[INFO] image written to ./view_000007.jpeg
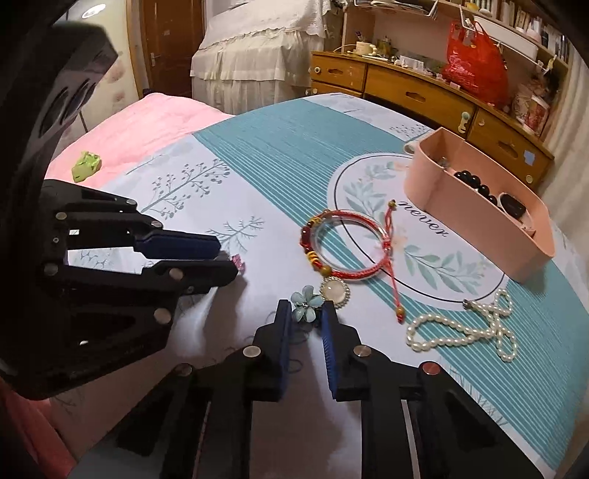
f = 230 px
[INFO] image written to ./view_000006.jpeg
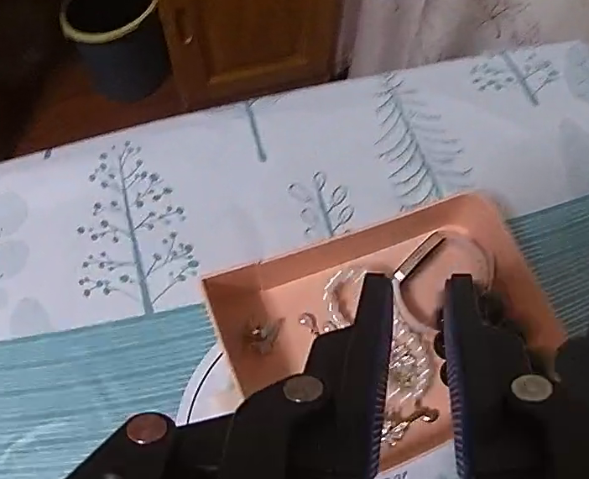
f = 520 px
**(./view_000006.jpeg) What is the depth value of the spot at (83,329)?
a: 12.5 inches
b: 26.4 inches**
a: 12.5 inches

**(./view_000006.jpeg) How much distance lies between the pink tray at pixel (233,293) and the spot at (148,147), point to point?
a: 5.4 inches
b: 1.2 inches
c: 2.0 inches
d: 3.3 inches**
a: 5.4 inches

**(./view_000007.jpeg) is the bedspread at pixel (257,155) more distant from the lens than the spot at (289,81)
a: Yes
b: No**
b: No

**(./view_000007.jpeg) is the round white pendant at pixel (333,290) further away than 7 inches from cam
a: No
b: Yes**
a: No

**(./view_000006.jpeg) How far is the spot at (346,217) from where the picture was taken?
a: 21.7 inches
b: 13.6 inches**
b: 13.6 inches

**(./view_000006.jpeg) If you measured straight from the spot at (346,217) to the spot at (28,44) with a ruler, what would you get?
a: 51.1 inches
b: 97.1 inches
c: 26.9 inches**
a: 51.1 inches

